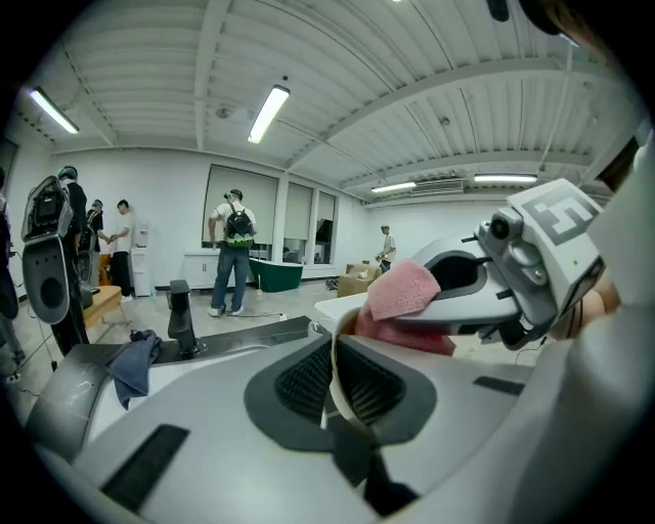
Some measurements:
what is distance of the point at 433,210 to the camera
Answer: 147.6 inches, roughly.
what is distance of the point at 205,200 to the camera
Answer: 98.6 inches, roughly.
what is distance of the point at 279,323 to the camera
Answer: 20.4 inches, roughly.
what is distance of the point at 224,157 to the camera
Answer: 100.1 inches, roughly.
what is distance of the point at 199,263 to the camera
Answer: 84.1 inches, roughly.
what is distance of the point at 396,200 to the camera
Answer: 168.0 inches, roughly.
